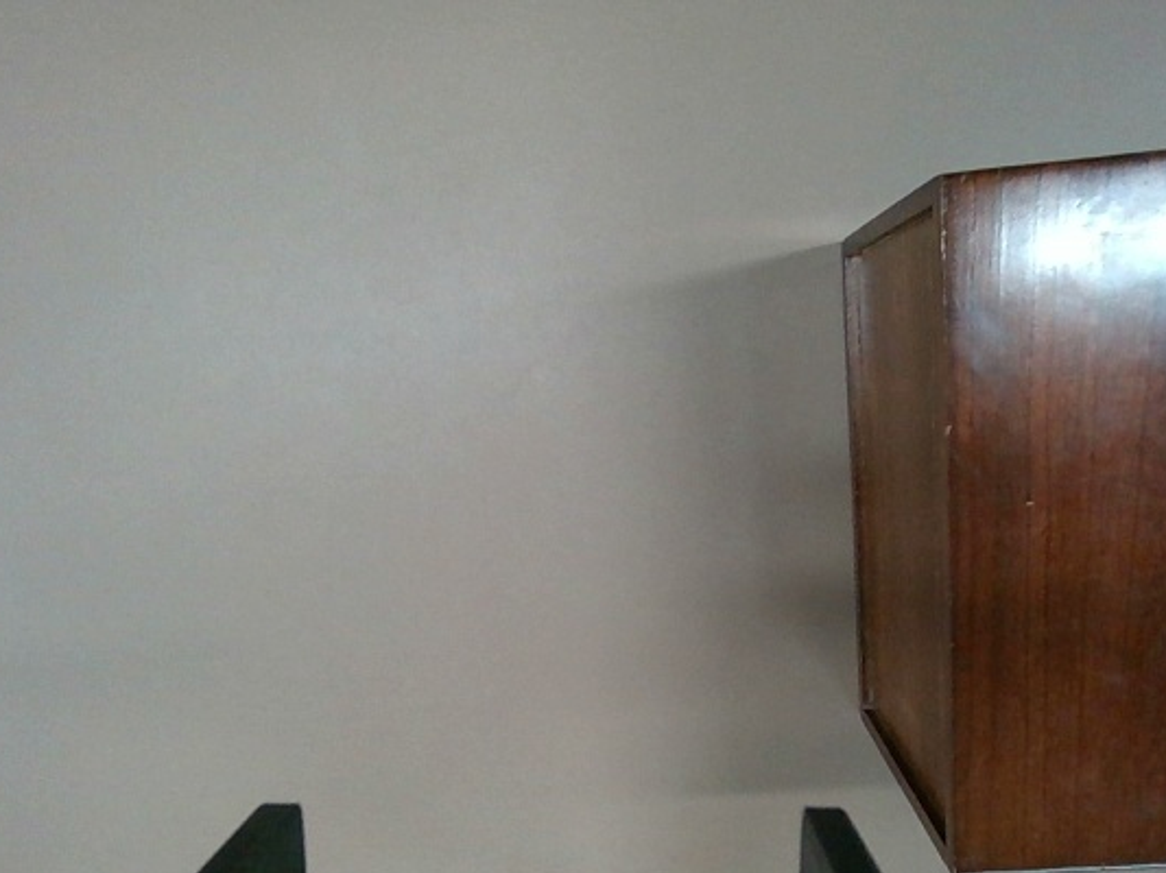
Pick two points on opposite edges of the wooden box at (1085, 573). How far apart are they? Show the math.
Real span ≈ 33.8 cm
Endpoints: (1068, 162), (1098, 864)
Span in pixels = √((1098 − 1068)² + (864 − 162)²) = 703 px
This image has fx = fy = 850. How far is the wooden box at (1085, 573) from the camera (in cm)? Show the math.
Depth = focal length × real span / span in pixels = 850 × 33.8 / 703 = 40.9 cm
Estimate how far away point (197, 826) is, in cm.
69.0
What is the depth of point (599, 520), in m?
0.622
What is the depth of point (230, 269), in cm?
60.5
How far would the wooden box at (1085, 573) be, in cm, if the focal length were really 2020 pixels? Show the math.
Depth = focal length × real span / span in pixels = 2020 × 33.8 / 703 = 97.1 cm
